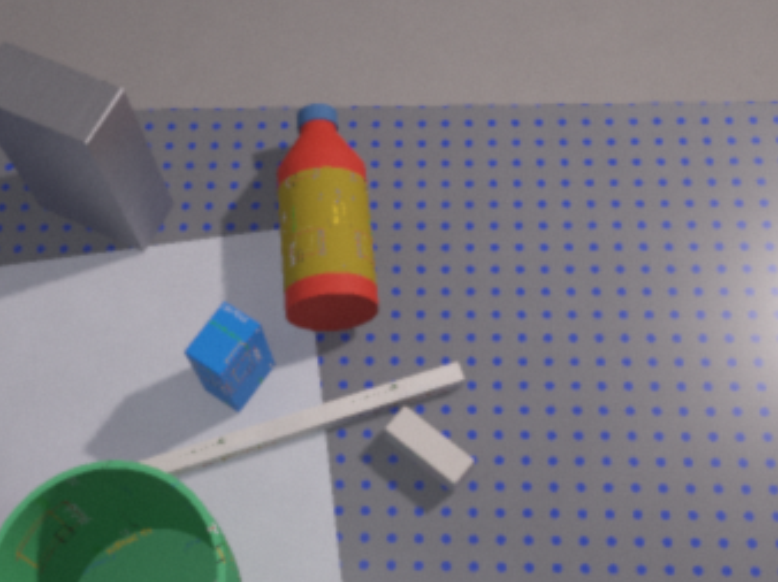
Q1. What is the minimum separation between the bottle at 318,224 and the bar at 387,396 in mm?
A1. 48

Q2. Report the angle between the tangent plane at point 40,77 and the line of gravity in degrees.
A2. 90

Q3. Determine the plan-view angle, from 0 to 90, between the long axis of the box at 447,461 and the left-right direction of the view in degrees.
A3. 40

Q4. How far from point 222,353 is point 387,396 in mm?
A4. 120

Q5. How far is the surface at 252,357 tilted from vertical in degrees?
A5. 1

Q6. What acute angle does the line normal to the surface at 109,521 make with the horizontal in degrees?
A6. 7

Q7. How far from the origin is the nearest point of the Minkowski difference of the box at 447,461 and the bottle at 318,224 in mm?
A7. 69

